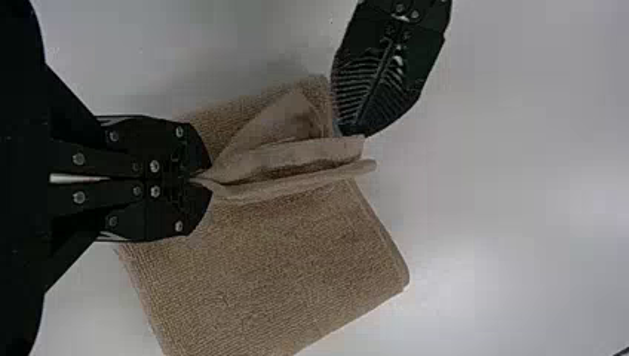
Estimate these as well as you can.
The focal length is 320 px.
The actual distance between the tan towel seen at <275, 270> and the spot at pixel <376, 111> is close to 142 mm.
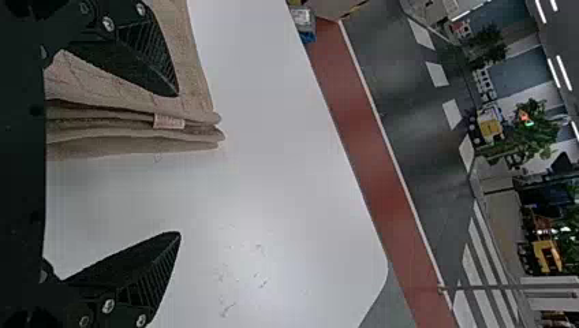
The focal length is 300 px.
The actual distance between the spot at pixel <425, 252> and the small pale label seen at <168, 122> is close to 3187 mm.
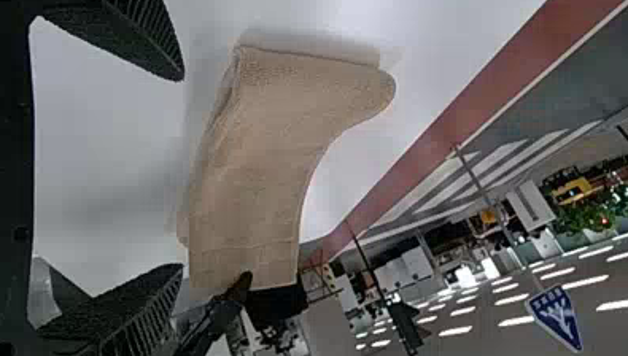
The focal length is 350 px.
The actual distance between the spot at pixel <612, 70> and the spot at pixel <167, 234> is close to 4404 mm.
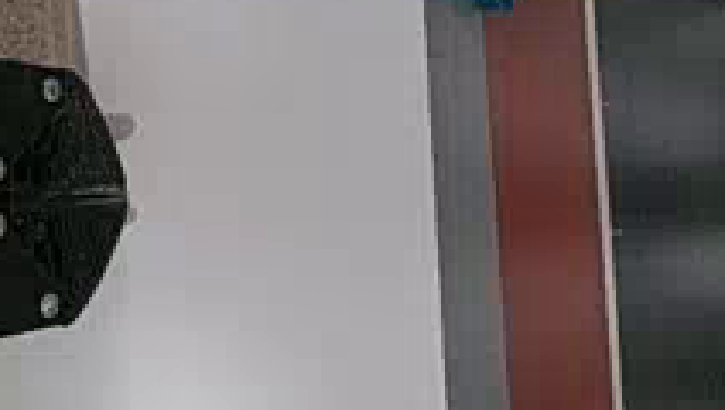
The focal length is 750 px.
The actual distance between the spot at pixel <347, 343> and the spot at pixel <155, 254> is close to 113 mm.
